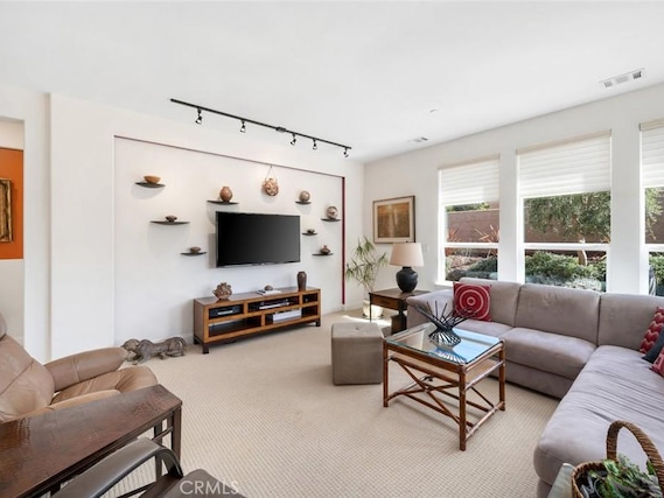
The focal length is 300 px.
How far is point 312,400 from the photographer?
2.33 metres

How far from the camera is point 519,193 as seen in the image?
338cm

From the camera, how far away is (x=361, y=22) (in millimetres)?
1895

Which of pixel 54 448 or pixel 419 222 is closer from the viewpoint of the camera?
pixel 54 448

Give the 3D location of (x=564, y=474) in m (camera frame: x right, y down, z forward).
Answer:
(0.83, 0.80, 1.04)

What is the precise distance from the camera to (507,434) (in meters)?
1.87

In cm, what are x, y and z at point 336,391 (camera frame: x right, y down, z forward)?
(4, 118, 247)

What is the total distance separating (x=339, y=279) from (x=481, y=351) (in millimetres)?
3198

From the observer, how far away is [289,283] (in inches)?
179

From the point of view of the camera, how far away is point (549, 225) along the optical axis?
3.24m

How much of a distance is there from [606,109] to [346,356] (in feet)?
11.1

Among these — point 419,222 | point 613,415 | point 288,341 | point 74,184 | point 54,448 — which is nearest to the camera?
point 54,448

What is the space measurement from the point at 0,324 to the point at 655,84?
5.05 metres

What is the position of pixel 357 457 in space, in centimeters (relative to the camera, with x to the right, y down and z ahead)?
(15, 119, 170)

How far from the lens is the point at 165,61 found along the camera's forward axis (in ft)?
7.69

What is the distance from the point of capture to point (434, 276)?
4283 millimetres

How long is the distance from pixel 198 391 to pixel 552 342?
2921 mm

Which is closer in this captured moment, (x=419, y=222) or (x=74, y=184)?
(x=74, y=184)

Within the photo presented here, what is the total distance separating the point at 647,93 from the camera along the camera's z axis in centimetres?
256

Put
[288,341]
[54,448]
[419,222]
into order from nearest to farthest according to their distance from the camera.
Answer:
[54,448] < [288,341] < [419,222]

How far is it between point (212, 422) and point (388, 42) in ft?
9.49

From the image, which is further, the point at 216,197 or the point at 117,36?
the point at 216,197

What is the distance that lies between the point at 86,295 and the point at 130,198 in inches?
42.1
